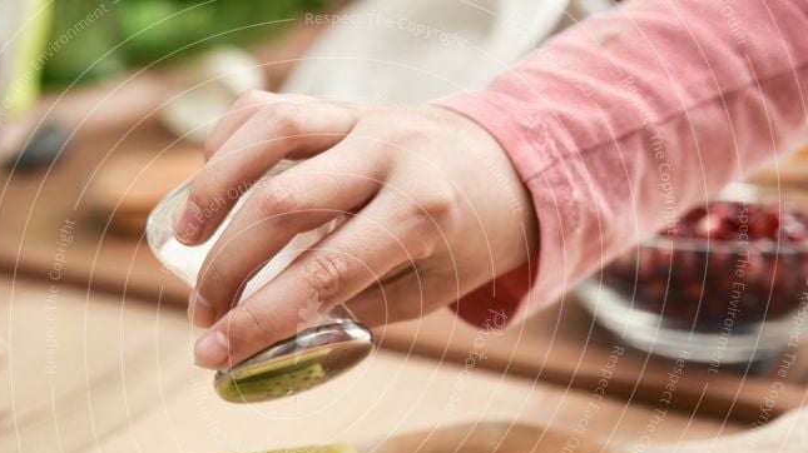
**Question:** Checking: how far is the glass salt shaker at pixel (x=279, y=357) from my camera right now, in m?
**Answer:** 0.503 m.

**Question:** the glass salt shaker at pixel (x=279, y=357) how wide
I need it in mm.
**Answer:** 58 mm.

